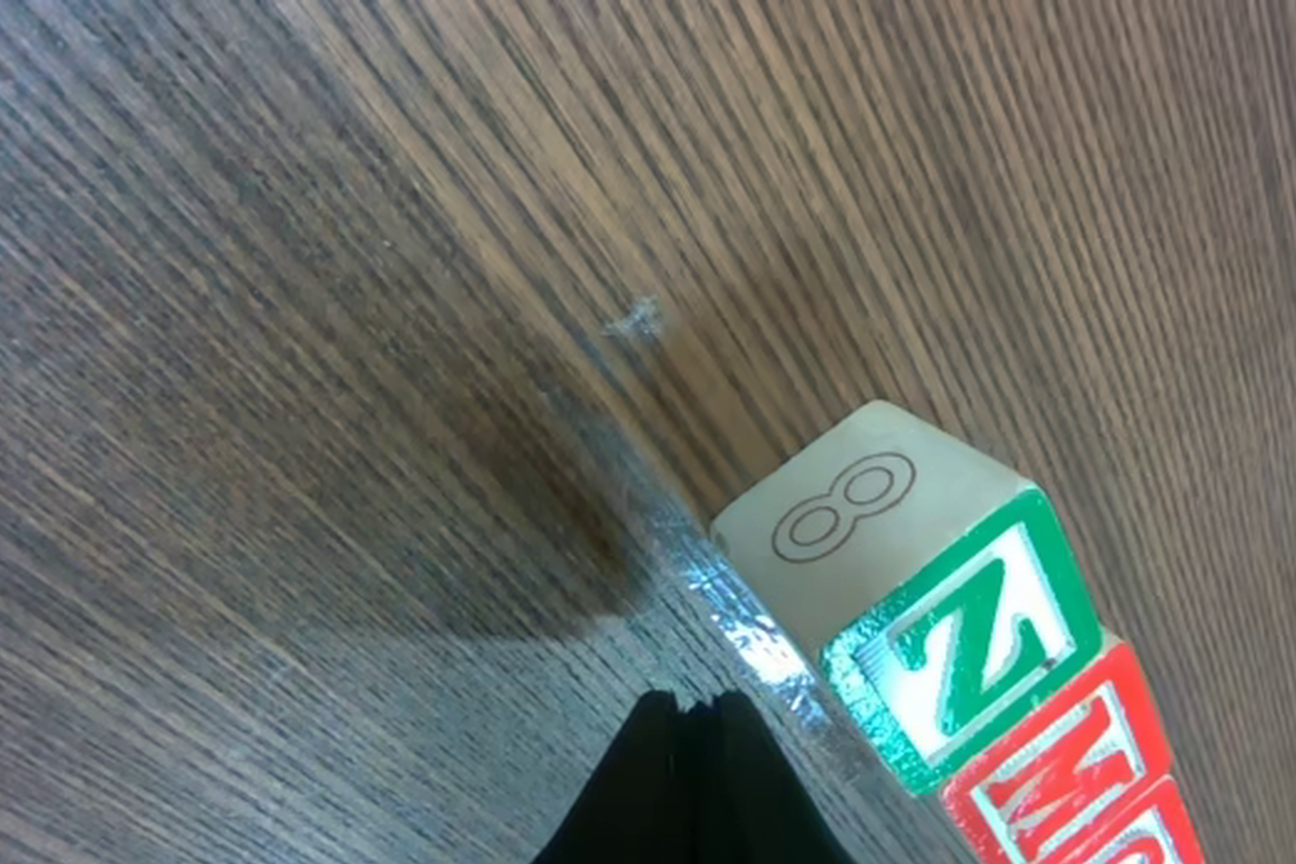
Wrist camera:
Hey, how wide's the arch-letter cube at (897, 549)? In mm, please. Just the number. 28
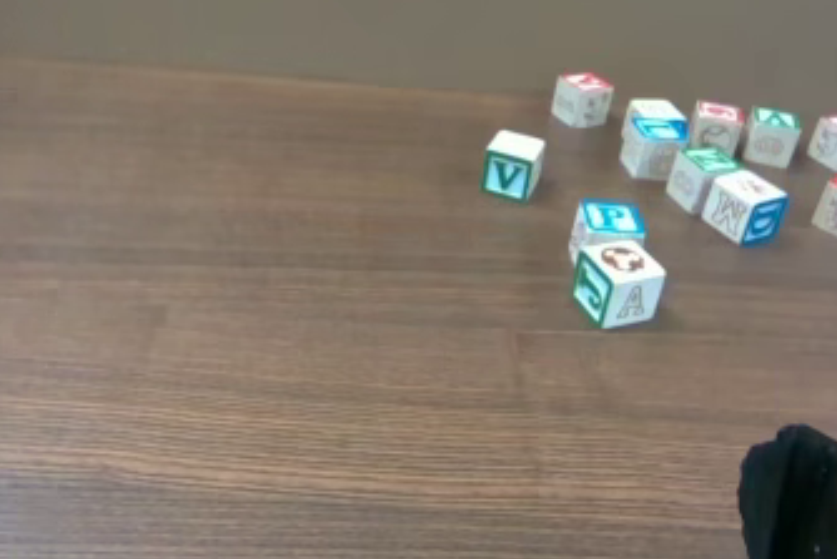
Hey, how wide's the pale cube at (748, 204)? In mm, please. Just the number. 44
